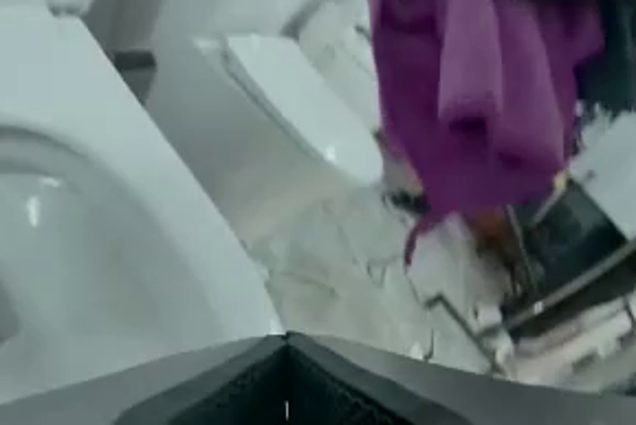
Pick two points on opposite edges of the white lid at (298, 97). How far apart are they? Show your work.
Real size ~ 44.6 cm
Edge pixels: (243, 36), (372, 180)
Size in the image = sqrt((372 - 243)**2 + (180 - 36)**2) = 193 px
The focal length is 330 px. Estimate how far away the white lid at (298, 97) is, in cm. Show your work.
Depth = focal length * real size / size in the image = 330 * 44.6 / 193 = 76.3 cm
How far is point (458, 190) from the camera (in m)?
0.126
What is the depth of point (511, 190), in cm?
12.0
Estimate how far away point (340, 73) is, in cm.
157.5
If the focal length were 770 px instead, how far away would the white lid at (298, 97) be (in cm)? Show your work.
Depth = focal length * real size / size in the image = 770 * 44.6 / 193 = 177.9 cm
